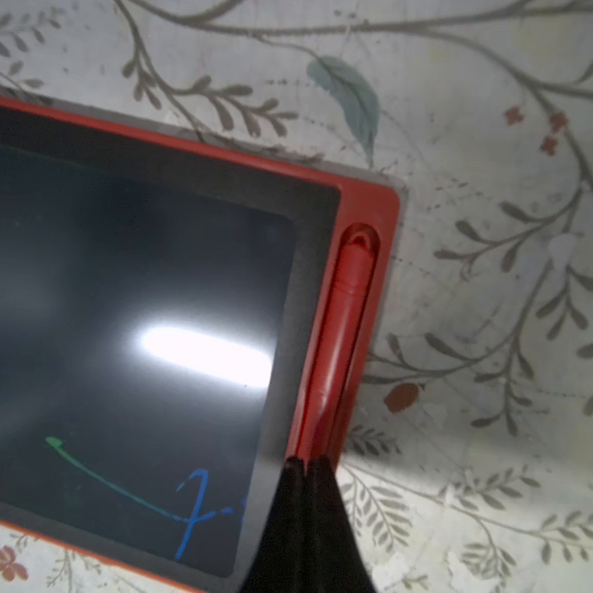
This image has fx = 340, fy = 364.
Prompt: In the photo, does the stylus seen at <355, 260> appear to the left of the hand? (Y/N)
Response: N

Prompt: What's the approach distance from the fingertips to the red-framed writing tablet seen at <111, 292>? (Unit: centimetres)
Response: Roughly 2.6 centimetres ahead of the tips.

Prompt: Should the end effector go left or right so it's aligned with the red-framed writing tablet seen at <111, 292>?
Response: Left, I think.

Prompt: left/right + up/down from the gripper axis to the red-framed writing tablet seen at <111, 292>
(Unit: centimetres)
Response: Move 6.0 centimetres left and 4.0 centimetres up.

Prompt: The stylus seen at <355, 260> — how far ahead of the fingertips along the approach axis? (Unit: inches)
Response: 0.7 inches along the approach axis.

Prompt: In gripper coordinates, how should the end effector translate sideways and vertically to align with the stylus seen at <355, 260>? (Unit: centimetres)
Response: It's 1.0 centimetres right and 5.3 centimetres up in the gripper's frame.

